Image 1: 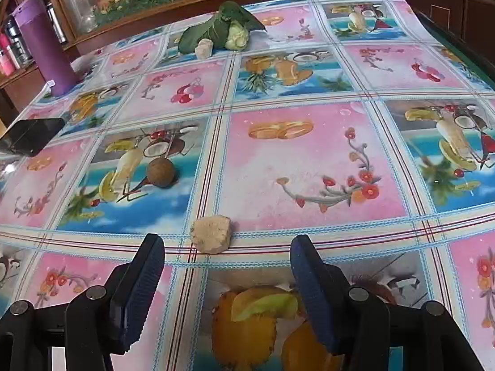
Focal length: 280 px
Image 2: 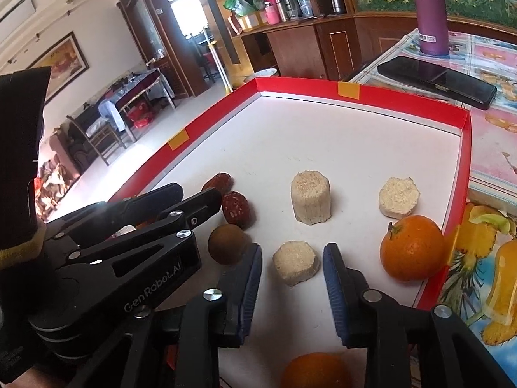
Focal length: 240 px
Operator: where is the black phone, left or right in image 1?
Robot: left
